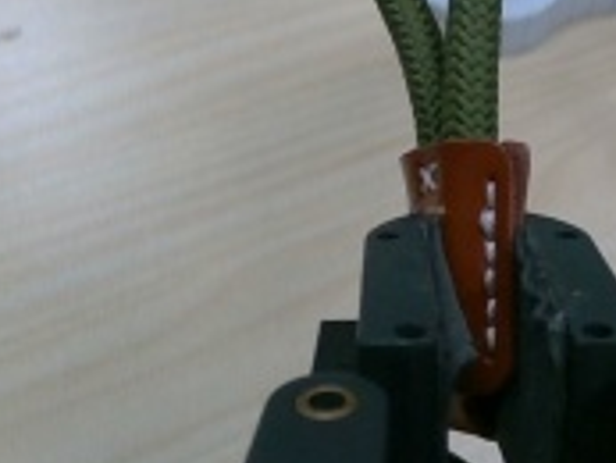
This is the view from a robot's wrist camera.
Point [567, 12] to point [518, 247], how far? Report lengths in inches. Tell me briefly. -> ~8.3 inches
Is point [357, 261] nearer to the point the photo was taken from than point [350, 5]? Write 1 for yes and 0 for no. -> 1
Tell me the distance from the viewpoint to point [94, 297]. Report lengths in inches. Tell me briefly. -> 8.0 inches.
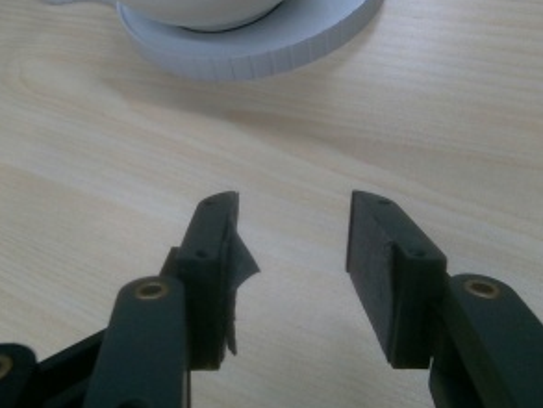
Point [15, 39] to point [295, 197], how far? Report lengths in inches. Tell me briefly. -> ~9.3 inches
Is point [488, 69] nearer to the point the photo was taken from than point [419, 186]? Write 1 for yes and 0 for no. -> 0
Tell me the distance from the viewpoint to point [317, 65]. Report lengths in inches. Tell me briefly. -> 8.3 inches.
